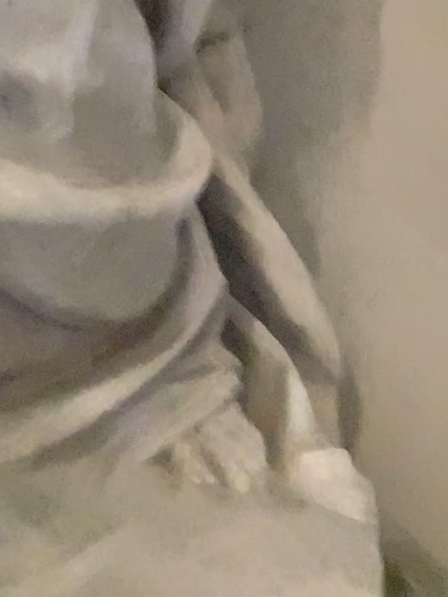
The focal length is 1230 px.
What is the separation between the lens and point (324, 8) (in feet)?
7.92

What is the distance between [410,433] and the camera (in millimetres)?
2365

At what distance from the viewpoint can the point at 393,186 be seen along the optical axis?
2366 millimetres

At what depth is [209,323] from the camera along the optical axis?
1.94 meters

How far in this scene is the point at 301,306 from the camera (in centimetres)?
216

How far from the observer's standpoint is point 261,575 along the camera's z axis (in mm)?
1608

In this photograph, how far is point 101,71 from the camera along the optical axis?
4.94ft

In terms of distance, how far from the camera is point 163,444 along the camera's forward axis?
188cm

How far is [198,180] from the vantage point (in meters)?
1.79
